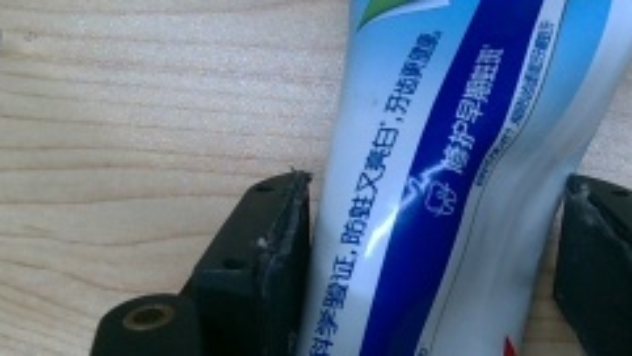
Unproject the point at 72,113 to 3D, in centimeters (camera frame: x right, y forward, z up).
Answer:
(-5.1, 12.8, 1.3)

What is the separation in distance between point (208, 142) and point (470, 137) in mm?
58

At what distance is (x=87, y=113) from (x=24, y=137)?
0.55 inches

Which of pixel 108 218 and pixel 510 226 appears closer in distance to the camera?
pixel 510 226

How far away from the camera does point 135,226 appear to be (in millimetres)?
120

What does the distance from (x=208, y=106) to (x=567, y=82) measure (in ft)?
0.235

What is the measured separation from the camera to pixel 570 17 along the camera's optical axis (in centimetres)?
8.8

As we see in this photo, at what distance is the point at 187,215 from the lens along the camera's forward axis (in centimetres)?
11.9

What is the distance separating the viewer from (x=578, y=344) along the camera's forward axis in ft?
0.335

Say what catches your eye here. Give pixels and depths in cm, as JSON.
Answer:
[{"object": "toothpaste tube", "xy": [452, 223], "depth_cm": 8.2}]

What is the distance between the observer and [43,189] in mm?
125

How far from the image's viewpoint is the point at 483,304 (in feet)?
0.283

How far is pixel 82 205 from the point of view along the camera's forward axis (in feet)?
0.403

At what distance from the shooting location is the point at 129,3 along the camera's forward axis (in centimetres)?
13.2

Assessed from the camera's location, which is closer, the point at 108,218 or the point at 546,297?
the point at 546,297

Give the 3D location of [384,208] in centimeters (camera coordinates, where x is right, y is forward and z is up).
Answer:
(0.9, 7.7, -0.4)

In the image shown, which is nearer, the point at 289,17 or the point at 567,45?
the point at 567,45

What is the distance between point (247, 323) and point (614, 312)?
0.049m
